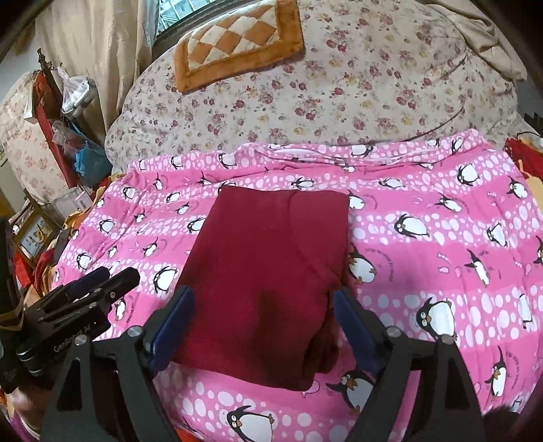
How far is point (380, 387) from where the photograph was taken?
0.044 m

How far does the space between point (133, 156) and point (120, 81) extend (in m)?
0.433

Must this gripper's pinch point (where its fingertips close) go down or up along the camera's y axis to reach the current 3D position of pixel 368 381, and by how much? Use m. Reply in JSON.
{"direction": "down", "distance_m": 0.100}

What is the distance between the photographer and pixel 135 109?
0.595 m

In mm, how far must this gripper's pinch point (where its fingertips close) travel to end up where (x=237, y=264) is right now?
92

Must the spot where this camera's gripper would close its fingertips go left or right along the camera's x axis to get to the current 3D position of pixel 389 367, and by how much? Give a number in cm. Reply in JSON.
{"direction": "right", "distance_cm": 4.3}

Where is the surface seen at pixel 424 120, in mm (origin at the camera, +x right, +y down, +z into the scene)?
(369, -256, 315)

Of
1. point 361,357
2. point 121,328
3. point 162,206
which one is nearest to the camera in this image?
point 361,357

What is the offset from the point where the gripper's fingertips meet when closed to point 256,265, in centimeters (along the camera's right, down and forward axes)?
(-0.7, -0.4, 8.0)

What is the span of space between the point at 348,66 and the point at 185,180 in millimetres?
552

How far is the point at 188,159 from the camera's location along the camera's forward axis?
54.7 cm

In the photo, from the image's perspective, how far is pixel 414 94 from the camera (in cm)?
31.4

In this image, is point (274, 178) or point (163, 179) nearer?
point (274, 178)

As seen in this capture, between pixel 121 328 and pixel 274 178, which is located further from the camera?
pixel 274 178

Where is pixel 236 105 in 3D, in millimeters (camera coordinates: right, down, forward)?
(-69, -338, 481)

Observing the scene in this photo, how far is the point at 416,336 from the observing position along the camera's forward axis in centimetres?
14.4

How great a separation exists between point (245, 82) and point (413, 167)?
0.461 meters

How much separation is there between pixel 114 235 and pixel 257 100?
0.559m

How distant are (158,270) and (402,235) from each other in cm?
39.0

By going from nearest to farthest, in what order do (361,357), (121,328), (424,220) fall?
(361,357)
(424,220)
(121,328)

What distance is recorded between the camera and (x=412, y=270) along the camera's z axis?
0.636 feet

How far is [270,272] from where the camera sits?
0.196 meters

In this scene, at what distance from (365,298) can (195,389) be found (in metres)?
0.218

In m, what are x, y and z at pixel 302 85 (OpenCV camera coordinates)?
(0.102, -0.371, 0.423)

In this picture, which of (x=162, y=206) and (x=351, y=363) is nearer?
(x=351, y=363)

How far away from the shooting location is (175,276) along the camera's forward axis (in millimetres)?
308

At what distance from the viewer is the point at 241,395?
0.546 feet
